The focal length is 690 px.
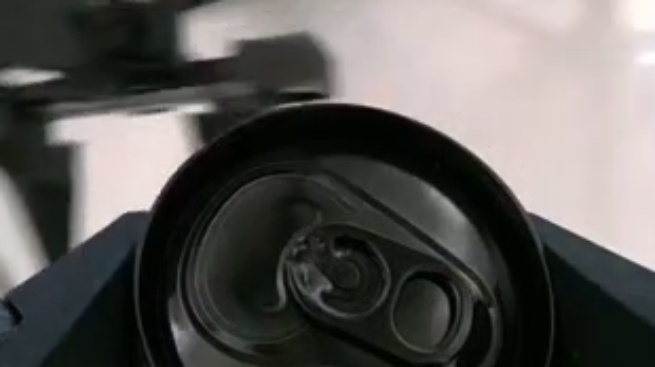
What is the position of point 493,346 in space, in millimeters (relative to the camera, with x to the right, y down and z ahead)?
(21, 21, 92)

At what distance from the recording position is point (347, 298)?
9.0 centimetres

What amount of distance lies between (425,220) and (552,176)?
369mm

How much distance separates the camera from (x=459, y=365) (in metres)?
0.090

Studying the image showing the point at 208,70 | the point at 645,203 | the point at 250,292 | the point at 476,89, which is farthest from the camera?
the point at 476,89

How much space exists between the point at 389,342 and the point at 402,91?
18.52 inches

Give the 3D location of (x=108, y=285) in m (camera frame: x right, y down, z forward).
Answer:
(-0.026, 0.012, 0.079)

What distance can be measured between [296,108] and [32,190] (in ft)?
0.742

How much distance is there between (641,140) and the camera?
44.7 cm

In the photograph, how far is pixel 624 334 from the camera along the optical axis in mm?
79

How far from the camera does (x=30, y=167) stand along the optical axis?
285mm

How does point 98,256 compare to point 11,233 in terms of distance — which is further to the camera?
point 11,233

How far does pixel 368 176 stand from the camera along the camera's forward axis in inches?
3.95

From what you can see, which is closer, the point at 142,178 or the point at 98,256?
the point at 98,256

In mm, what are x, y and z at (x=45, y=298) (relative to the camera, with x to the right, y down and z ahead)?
(-31, 13, 74)

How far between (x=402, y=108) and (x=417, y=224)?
0.440 metres

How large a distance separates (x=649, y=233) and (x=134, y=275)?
368mm

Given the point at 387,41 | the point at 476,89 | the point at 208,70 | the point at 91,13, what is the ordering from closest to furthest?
the point at 91,13, the point at 208,70, the point at 476,89, the point at 387,41

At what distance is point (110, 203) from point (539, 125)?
32.8cm

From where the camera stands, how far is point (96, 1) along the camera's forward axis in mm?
221

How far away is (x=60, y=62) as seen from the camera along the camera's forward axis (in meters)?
0.233

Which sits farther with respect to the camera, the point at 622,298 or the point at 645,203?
the point at 645,203

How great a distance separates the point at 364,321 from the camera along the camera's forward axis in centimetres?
8.8
